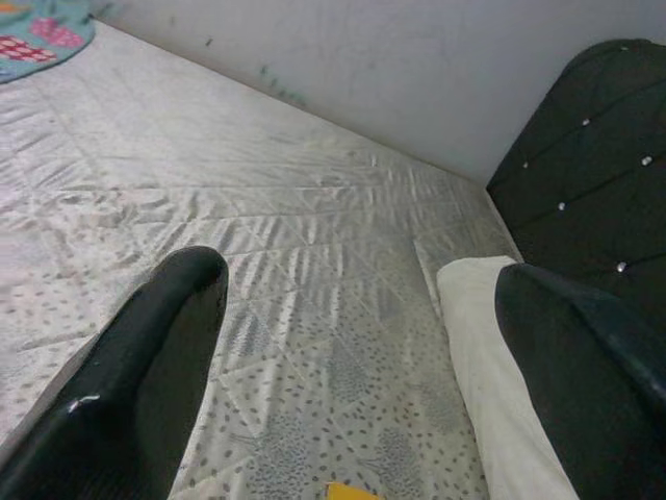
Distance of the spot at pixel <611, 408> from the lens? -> 64 millimetres
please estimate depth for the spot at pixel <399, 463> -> 496 millimetres
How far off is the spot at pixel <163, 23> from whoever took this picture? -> 1268 millimetres
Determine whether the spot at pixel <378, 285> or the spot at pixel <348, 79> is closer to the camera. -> the spot at pixel <378, 285>
